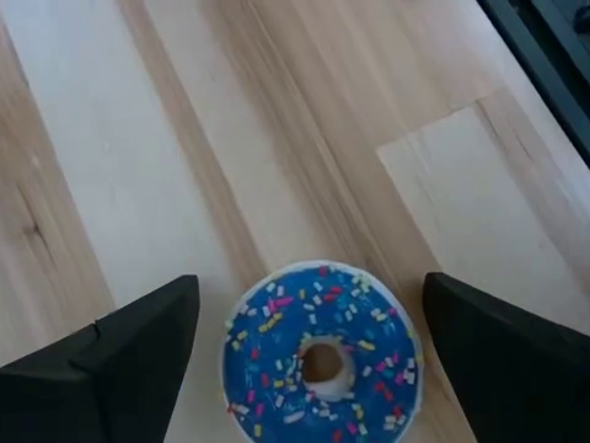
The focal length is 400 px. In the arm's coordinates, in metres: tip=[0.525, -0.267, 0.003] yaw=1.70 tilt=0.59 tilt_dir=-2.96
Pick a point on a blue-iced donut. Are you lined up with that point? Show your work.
Blue-iced donut: at (318, 357)
Where the gripper would land: (315, 295)
Error right in the picture ~ -0.001 m
Error up in the picture ~ -0.014 m
Picture right, in the arm's axes = (cos(yaw), sin(yaw)) = (cos(1.70), sin(1.70)) = (-0.129, 0.992)
Picture up, in the arm's axes = (-sin(yaw), cos(yaw)) = (-0.992, -0.129)
Move = error right * picture right + error up * picture up = -0.001 * (-0.129, 0.992) + (-0.014) * (-0.992, -0.129) = (0.014, 0.001) m
Target = tip + move = (0.525, -0.267) + (0.014, 0.001) = (0.539, -0.266) m
Distance to move = sqrt(0.014**2 + 0.001**2) = 0.014 m
Lined up (within 0.02 m)? 0.014 < 0.02, so yes
